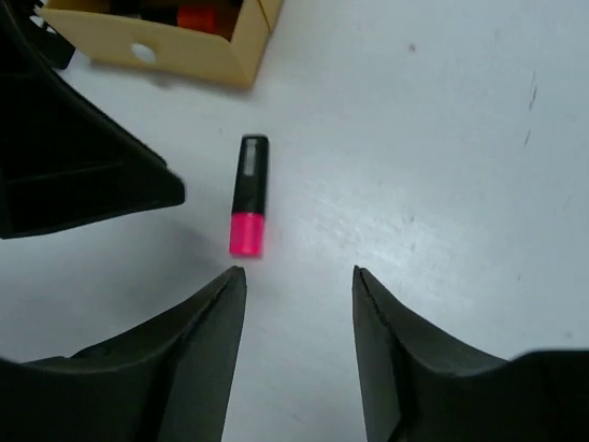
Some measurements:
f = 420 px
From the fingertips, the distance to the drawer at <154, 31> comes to 0.289 m.
